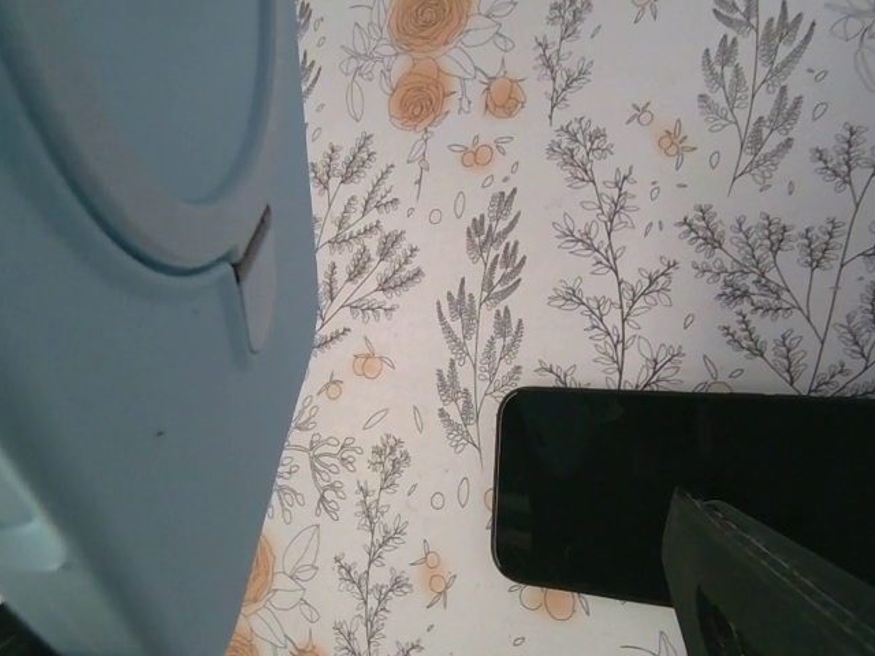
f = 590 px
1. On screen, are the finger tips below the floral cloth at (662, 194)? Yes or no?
yes
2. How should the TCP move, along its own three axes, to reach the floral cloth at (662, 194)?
8.0 centimetres right, 2.4 centimetres up, 15.1 centimetres forward
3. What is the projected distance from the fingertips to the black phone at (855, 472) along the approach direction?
around 7.7 centimetres
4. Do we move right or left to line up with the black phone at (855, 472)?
right
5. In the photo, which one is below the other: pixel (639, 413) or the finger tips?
the finger tips
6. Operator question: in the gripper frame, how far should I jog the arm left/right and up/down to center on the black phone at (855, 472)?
12.8 centimetres right, 4.5 centimetres down
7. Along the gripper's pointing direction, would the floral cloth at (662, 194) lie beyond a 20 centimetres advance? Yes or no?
no
